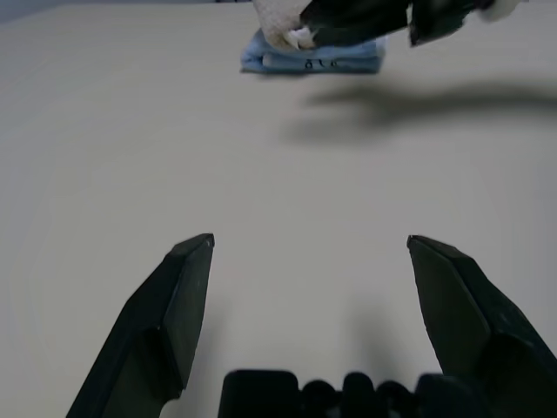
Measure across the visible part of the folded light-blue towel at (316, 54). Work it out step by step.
Actual size ≈ 17.6 cm
Opposite edges: (244, 50), (383, 59)
Size in pixels = √((383 − 244)² + (59 − 50)²) = 139 px
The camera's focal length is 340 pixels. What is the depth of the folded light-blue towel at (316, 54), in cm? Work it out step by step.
Distance = focal length × actual size ÷ size in pixels = 340 × 17.6 ÷ 139 = 43.1 cm
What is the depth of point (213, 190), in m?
0.28
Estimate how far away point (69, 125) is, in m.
0.40
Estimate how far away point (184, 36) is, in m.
0.65
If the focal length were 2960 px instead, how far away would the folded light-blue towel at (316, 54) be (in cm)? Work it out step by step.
Distance = focal length × actual size ÷ size in pixels = 2960 × 17.6 ÷ 139 = 374.8 cm
